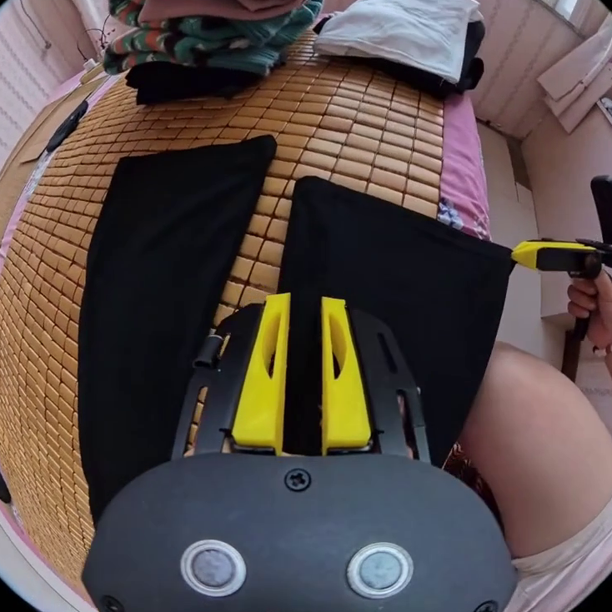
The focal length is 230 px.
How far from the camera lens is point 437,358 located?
0.660ft

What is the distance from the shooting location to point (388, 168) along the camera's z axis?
25.6cm

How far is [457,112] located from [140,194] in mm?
530

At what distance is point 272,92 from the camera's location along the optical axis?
287mm

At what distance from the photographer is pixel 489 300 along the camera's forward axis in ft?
0.687

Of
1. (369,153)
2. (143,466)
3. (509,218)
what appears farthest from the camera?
(509,218)

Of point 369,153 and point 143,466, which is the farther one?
point 369,153

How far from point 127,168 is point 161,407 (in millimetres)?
351

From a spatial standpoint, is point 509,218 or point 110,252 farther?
point 509,218

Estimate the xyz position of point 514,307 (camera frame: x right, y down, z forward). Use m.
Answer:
(0.953, 0.016, 0.830)

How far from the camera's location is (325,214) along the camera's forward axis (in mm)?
233

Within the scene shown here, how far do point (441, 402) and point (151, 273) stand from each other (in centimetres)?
33.3

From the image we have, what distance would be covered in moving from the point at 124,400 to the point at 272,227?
257 millimetres

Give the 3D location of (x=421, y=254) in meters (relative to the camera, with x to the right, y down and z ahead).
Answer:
(0.118, -0.052, 0.221)

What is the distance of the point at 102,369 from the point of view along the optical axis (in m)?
0.211

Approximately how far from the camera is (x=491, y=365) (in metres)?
0.233

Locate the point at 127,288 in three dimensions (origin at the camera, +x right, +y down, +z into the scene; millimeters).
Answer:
(-209, -18, 228)

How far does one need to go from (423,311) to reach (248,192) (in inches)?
8.93

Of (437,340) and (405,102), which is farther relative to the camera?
(405,102)

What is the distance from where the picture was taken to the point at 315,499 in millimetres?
43

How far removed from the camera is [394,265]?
0.720ft

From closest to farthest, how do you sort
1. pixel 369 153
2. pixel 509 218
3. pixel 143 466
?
pixel 143 466, pixel 369 153, pixel 509 218

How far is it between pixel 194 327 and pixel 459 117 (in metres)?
0.515
